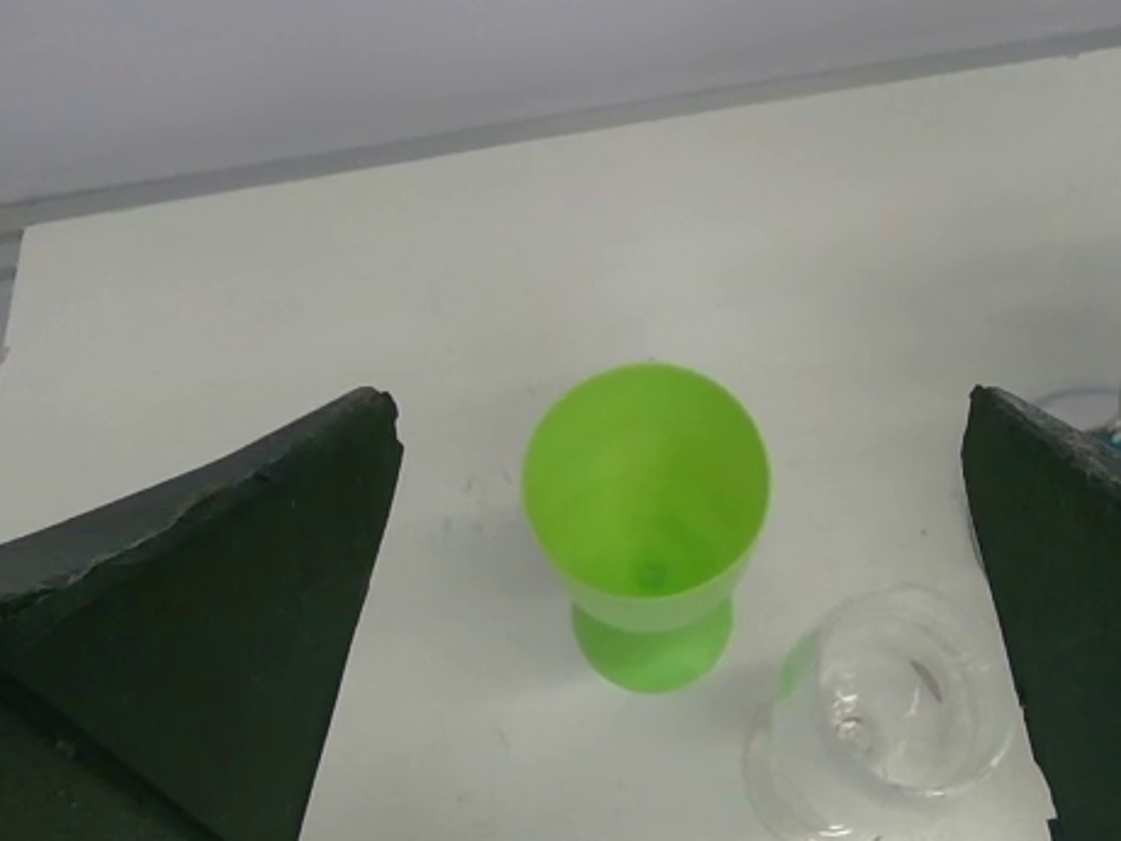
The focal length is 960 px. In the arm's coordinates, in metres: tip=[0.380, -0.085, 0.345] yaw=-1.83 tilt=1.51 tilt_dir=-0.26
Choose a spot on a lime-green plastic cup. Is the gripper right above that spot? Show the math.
Lime-green plastic cup: pixel (645, 465)
Where the gripper would land: (662, 782)
Gap right in the image ~ -0.011 m
Gap up in the image ~ 0.095 m
Image right, in the arm's axes = (cos(yaw), sin(yaw)) = (cos(-1.83), sin(-1.83)) = (-0.256, -0.967)
Image up, in the arm's axes = (-sin(yaw), cos(yaw)) = (0.967, -0.256)
Move = gap right * image right + gap up * image up = -0.011 * (-0.256, -0.967) + 0.095 * (0.967, -0.256) = (0.095, -0.014) m
New position = tip + move = (0.380, -0.085) + (0.095, -0.014) = (0.475, -0.099) m
Length of the move = sqrt(0.095**2 + (-0.014)**2) = 0.096 m
Lined up (within 0.02 m)? 0.096 >= 0.02, so no
